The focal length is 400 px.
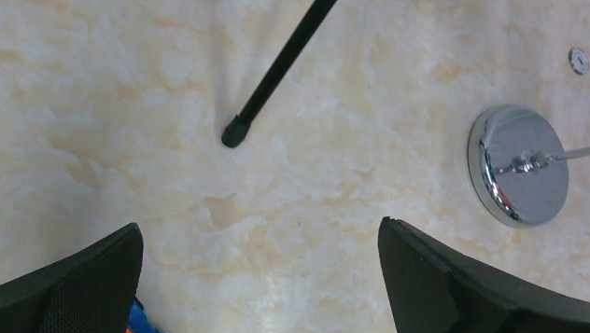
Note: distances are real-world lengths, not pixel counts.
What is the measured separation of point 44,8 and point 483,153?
0.447 metres

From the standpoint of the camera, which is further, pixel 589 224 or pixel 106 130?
pixel 589 224

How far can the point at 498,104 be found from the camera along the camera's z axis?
0.510m

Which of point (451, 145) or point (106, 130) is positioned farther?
point (451, 145)

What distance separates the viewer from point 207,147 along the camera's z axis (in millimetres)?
337

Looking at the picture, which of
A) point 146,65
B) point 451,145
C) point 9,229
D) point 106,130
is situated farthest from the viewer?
point 451,145

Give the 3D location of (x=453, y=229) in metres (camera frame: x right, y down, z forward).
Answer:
(0.167, 0.068, 0.440)

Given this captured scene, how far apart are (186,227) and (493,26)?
46.1 cm

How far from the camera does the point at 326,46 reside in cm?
41.2

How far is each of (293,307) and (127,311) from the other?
0.238 meters

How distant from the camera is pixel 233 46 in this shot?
36.6cm

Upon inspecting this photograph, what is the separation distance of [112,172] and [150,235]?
57mm

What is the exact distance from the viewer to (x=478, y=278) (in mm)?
94

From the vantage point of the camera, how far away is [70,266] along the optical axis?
95 millimetres

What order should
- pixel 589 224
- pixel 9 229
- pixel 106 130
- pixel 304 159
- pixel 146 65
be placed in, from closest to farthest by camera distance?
pixel 9 229 → pixel 106 130 → pixel 146 65 → pixel 304 159 → pixel 589 224

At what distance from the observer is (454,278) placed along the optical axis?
0.308ft

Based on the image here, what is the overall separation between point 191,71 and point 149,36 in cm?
4.4

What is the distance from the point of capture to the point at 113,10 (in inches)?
12.76

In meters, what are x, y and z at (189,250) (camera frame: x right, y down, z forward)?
(-0.085, 0.067, 0.314)

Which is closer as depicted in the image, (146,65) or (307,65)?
(146,65)

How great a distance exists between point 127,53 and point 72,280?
276 millimetres

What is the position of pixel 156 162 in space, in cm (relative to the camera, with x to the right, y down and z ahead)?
(-11.1, -0.3, 31.6)

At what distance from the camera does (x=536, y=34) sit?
1.874 feet
